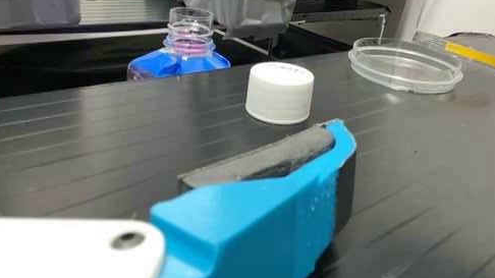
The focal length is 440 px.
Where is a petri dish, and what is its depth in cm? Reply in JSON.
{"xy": [397, 64], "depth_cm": 40.5}
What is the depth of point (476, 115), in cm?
31.4
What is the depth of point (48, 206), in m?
0.166
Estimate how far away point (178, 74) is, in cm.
31.2
